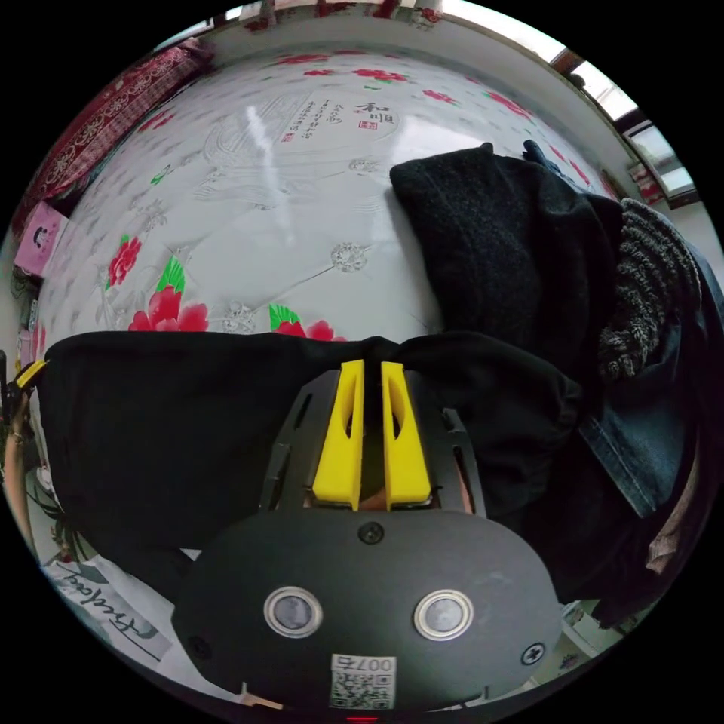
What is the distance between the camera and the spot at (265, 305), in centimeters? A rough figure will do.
It's 20 cm away.
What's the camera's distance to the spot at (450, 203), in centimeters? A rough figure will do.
19 cm, roughly.
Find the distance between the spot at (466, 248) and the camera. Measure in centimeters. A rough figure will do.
I'd say 18 cm.
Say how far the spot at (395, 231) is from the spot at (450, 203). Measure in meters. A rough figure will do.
That's roughly 0.08 m.
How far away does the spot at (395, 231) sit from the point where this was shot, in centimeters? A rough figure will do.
Its depth is about 22 cm.
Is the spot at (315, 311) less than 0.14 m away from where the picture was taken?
No
